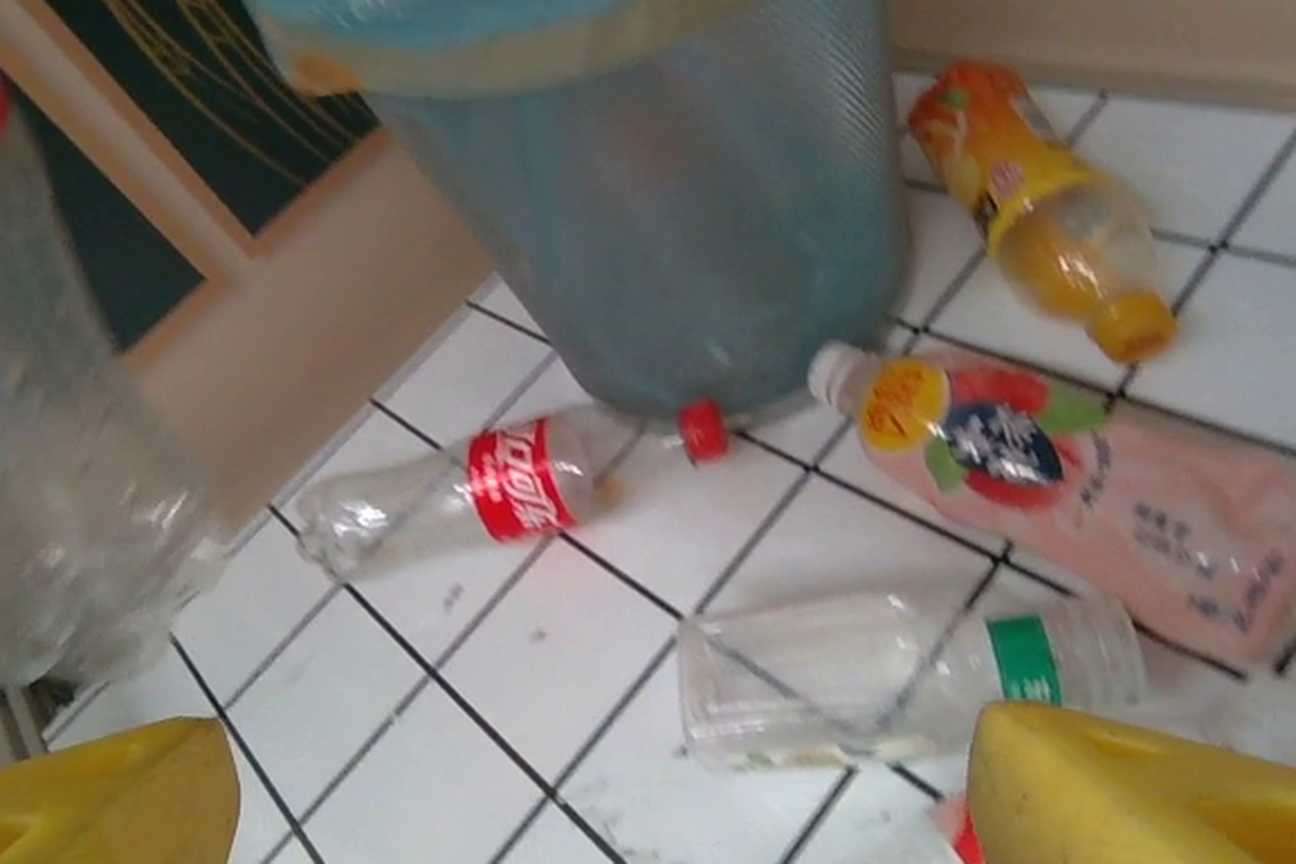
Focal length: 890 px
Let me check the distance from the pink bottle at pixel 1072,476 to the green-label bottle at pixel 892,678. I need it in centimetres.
approx. 10.8 centimetres
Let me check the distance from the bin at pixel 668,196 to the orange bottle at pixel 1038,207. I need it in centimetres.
approx. 19.3 centimetres
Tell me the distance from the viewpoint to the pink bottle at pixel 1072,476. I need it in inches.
approx. 13.0 inches
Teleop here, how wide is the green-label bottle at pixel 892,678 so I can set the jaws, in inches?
approx. 2.9 inches
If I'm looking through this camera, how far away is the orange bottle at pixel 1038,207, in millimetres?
approx. 417 millimetres
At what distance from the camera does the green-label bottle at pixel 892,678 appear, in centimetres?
approx. 36.7 centimetres
